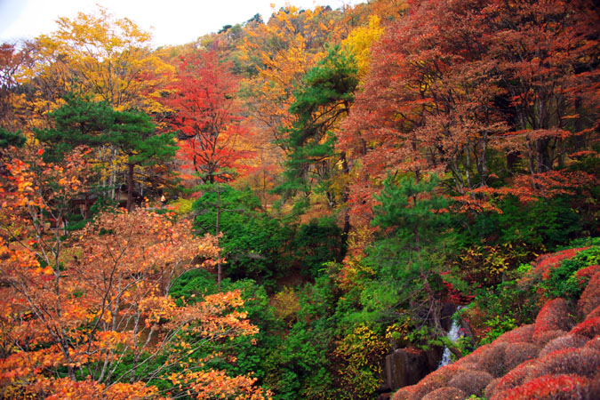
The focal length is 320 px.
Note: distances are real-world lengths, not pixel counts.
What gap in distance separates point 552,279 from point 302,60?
18.0 metres

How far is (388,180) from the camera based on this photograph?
900 cm

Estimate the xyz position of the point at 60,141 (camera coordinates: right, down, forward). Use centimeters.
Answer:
(-1013, -247, 1374)

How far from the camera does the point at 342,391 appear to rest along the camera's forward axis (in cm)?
1027

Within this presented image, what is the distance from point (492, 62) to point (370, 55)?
6.50 meters

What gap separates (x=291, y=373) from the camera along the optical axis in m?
10.5

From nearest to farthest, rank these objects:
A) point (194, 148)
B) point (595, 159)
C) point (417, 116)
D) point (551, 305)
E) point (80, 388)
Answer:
point (80, 388) < point (551, 305) < point (595, 159) < point (417, 116) < point (194, 148)

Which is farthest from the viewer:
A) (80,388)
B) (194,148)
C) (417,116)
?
(194,148)

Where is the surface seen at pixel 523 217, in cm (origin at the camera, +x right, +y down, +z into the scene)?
(672, 52, 977)

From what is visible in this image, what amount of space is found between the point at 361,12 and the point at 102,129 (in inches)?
786

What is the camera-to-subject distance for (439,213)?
918 cm

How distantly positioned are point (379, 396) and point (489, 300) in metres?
4.29

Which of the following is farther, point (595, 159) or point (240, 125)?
point (240, 125)

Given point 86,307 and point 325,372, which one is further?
point 325,372

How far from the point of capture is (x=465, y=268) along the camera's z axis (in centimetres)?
998

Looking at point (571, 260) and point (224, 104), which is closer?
point (571, 260)

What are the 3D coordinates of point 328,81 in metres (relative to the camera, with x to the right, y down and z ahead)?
(1.31, -5.45, 14.89)

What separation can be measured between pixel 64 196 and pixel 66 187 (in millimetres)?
194

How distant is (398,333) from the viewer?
31.1 feet

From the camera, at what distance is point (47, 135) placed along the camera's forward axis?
13.2m

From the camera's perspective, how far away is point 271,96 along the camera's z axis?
22.4 metres

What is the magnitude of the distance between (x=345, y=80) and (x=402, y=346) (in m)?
11.1

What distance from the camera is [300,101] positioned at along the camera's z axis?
15.1m
